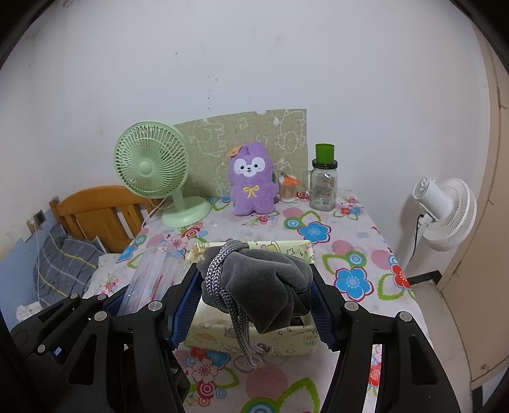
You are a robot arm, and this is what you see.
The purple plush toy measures 12.0 cm across.
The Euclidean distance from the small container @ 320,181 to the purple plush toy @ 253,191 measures 18.6 cm.
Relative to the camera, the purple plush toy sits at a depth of 53.8 cm.
